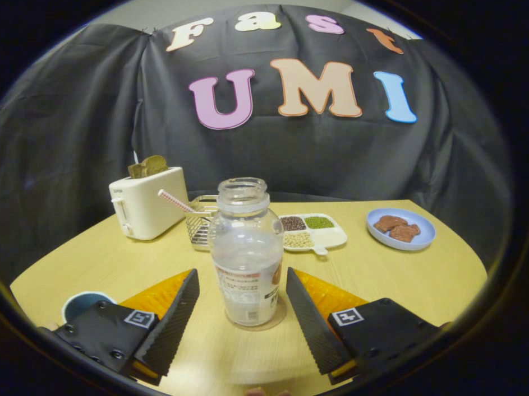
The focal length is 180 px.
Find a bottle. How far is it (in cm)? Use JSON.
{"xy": [247, 256], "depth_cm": 12.1}
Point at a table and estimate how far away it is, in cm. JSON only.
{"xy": [389, 278], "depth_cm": 20.0}
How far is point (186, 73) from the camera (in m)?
0.680
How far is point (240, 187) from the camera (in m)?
0.126
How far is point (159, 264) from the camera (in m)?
0.304
